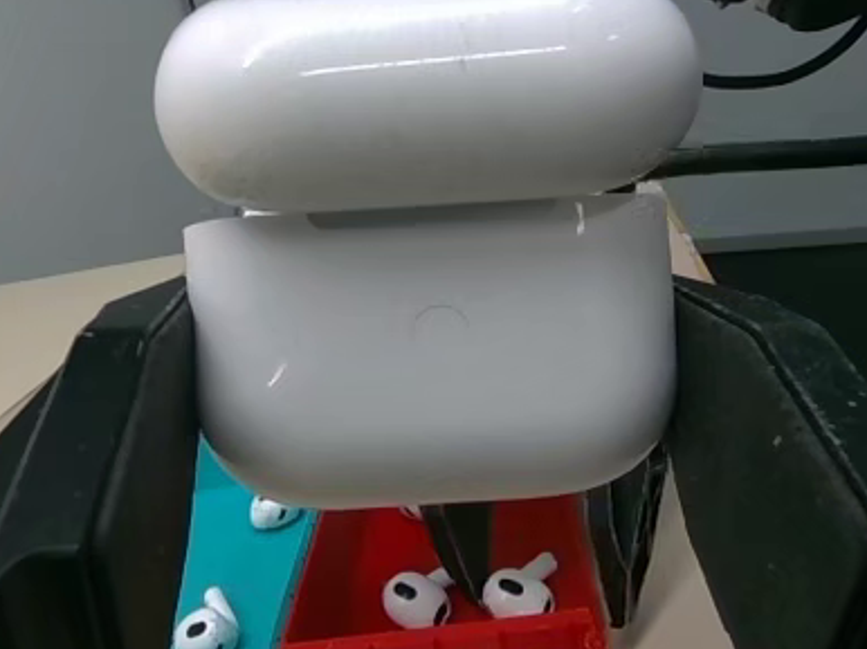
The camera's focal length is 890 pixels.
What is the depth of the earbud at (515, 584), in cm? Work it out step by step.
Real size ~ 1.5 cm
Opposite edges: (486, 584), (544, 584)
Size in pixels = 544 - 486 = 58 px
Depth = focal length * real size / size in pixels = 890 * 1.5 / 58 = 23.0 cm
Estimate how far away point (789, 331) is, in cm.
7.6
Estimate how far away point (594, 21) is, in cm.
7.6
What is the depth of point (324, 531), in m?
0.253
